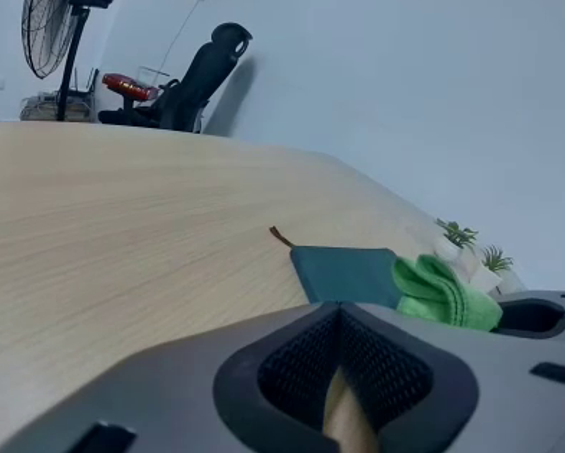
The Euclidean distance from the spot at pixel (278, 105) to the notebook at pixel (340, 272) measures 117.5 cm.
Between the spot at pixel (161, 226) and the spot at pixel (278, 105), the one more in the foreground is the spot at pixel (161, 226).
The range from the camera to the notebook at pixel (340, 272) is 21.6 cm.
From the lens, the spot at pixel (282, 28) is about 100.9 cm away.
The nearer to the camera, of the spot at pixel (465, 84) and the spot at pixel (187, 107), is the spot at pixel (465, 84).
